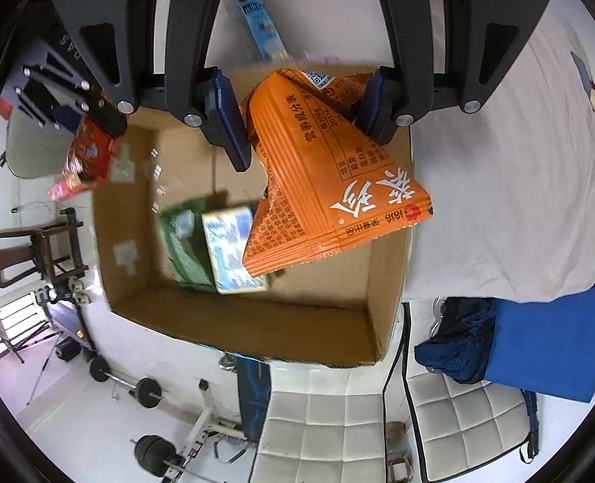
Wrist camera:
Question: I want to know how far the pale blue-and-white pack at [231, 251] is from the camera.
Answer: Close to 25 centimeters.

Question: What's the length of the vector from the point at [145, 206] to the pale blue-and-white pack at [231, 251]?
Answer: It's about 17 centimeters.

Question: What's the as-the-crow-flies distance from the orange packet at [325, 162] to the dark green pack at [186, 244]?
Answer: Estimated: 23 centimeters.

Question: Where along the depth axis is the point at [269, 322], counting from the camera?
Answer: Approximately 25 centimeters.

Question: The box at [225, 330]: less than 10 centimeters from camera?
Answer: Nope.

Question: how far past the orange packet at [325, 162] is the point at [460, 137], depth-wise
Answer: 15 centimeters, approximately.

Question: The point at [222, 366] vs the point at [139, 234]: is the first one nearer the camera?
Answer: Nope.

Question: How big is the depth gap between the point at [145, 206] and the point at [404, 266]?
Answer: Close to 14 centimeters.

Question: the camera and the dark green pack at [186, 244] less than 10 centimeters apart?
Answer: Nope.

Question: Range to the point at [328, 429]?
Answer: Around 58 centimeters.

